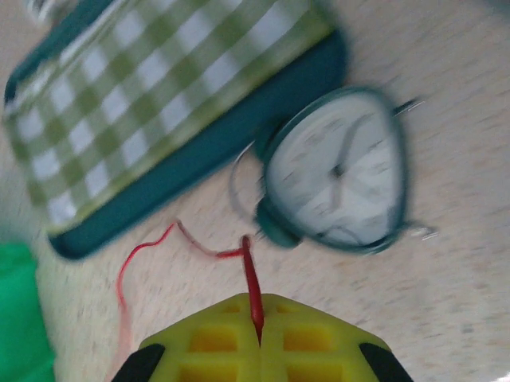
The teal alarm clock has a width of 74 mm.
